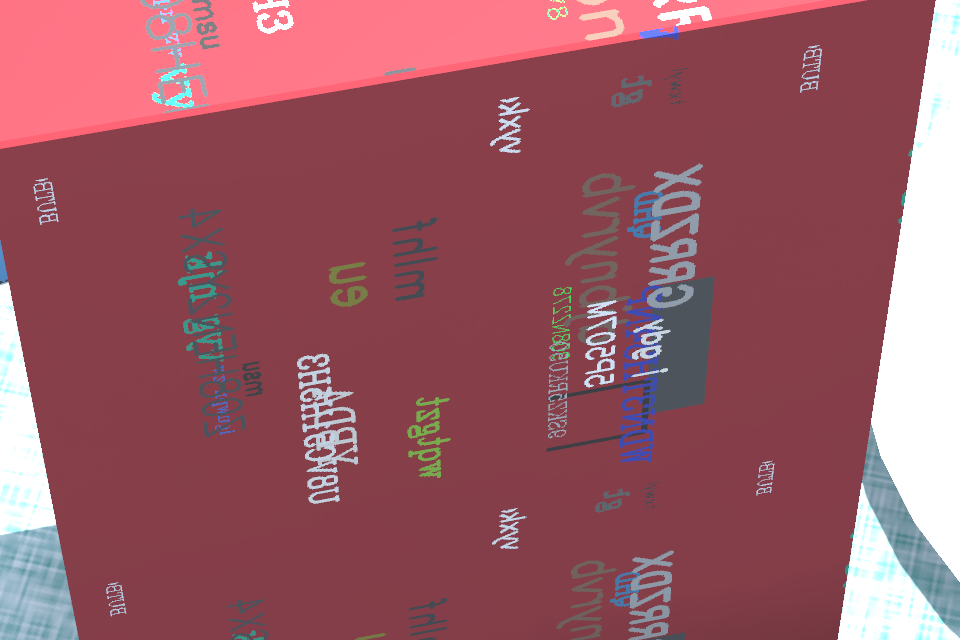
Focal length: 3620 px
Prompt: What distance is the spot at pixel <606, 235> from the camera at? [m] Digits only.
Response: 0.610

Prompt: Estimate how far the spot at pixel <870, 345> lies from the spot at pixel <40, 498> in the physical scene. [m] Digits only.
Response: 0.203

Prompt: What is the direct line distance between the spot at pixel <447, 535> and the spot at pixel <665, 237>? [m] Digits only.
Response: 0.093

